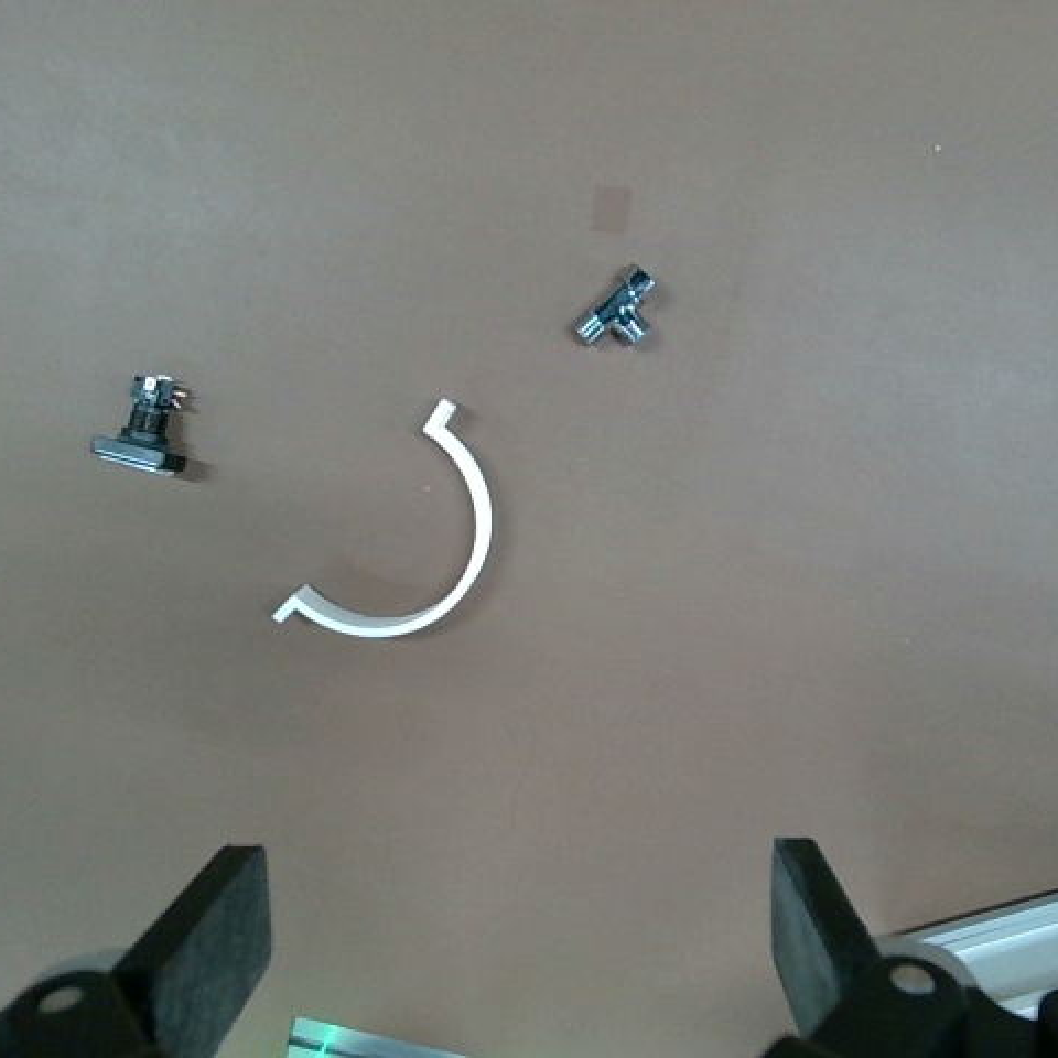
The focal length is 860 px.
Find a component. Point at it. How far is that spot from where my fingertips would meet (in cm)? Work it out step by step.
Where the fingertips would meet: pixel (524, 861), depth: about 16.4 cm
Component: pixel (142, 446), depth: about 57.6 cm
Ahead = object depth - fingertip depth = 57.6 - 16.4 = 41.2 cm
Right of the fingertips: about -28.5 cm
Down from the fingertips: about -12.5 cm
Straight-line distance = sqrt(ahead^2 + right^2 + down^2) = sqrt(41.2^2 + (-28.5)^2 + (-12.5)^2) = 51.6 cm
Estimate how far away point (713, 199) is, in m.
0.56
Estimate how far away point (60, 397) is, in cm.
59.1
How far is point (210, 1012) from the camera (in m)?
0.13
